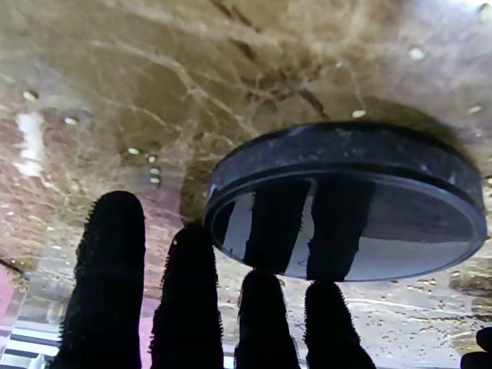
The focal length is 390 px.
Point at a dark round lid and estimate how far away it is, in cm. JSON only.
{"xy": [344, 203], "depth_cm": 9.7}
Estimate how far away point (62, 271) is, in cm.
23.3
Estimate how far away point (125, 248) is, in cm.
10.9
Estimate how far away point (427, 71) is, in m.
0.08
